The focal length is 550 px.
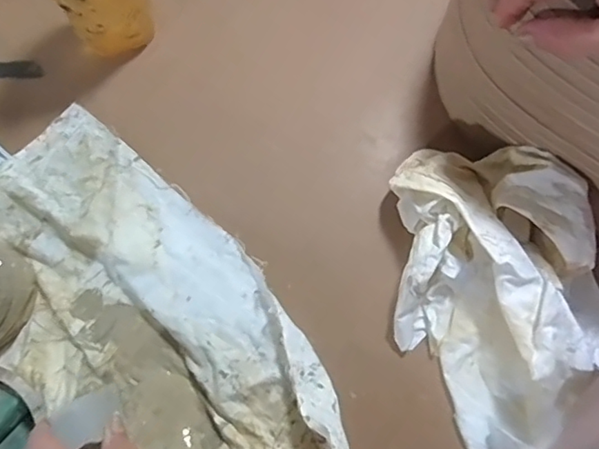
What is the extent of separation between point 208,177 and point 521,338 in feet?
0.897

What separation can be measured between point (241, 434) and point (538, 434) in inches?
8.42

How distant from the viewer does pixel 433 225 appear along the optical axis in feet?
1.271

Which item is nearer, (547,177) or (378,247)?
(547,177)

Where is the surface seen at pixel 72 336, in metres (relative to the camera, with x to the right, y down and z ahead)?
(-0.180, 0.088, 0.447)

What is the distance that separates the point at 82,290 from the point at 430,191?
294 mm

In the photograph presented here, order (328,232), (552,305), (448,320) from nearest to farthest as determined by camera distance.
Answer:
1. (552,305)
2. (448,320)
3. (328,232)

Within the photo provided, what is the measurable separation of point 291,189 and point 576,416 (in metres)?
0.273

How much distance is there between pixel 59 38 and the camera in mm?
499

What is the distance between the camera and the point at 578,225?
1.222 feet

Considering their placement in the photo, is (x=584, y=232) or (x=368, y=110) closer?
(x=584, y=232)

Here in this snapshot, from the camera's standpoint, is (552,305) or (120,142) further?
(120,142)

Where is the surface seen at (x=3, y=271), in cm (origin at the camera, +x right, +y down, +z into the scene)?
(-21.8, 3.3, 41.2)

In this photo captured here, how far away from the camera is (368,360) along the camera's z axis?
1.395ft

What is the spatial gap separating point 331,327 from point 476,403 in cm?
11.8

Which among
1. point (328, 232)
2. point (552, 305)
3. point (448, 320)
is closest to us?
point (552, 305)

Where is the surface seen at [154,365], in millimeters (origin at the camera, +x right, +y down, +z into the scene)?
(-114, 110, 447)

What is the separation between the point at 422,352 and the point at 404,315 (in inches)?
1.58

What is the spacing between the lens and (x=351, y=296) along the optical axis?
1.434 ft

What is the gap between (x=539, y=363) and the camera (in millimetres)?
362

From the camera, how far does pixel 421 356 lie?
0.421 meters

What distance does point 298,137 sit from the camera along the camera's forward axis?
49.0 cm

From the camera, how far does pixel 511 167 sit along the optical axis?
407 millimetres
